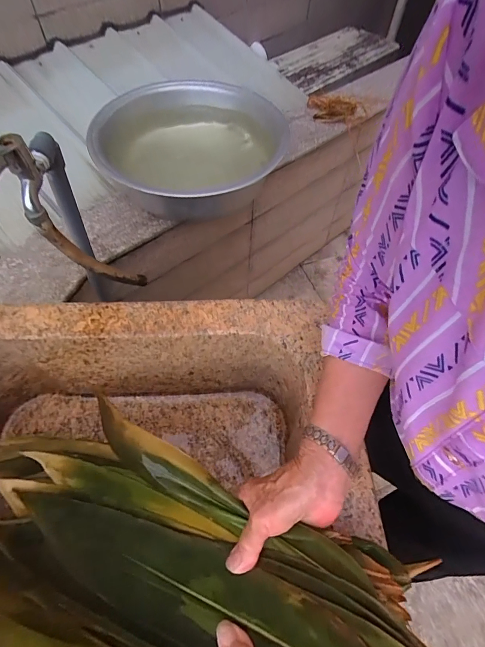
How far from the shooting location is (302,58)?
1.707m

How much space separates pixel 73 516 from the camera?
0.400 meters

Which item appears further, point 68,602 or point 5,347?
point 5,347

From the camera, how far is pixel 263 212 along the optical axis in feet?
3.521

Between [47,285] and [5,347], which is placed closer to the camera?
[5,347]

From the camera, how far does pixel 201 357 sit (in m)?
0.489

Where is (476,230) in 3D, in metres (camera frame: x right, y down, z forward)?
(0.122, -0.048, 0.184)

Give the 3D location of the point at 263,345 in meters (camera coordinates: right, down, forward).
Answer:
(0.027, 0.028, 0.459)

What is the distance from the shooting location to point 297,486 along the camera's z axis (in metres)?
0.289

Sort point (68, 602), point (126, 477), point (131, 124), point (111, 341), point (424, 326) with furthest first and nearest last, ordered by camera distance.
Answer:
point (131, 124) → point (111, 341) → point (126, 477) → point (68, 602) → point (424, 326)

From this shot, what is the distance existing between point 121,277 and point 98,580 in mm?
370

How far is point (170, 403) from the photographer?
0.587 meters

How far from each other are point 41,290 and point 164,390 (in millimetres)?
365

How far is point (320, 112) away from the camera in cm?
111.5

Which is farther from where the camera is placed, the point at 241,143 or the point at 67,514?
the point at 241,143

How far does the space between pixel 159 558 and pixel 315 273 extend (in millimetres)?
1324

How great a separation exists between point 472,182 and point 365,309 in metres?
0.160

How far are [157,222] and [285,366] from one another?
54.2 cm

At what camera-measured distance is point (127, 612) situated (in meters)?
0.308

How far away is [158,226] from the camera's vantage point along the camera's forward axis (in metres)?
0.840

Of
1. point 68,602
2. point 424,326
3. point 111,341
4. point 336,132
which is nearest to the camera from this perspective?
point 424,326

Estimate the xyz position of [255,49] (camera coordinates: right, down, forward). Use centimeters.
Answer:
(6.0, -127.6, 164.4)

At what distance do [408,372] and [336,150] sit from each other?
1.072 m
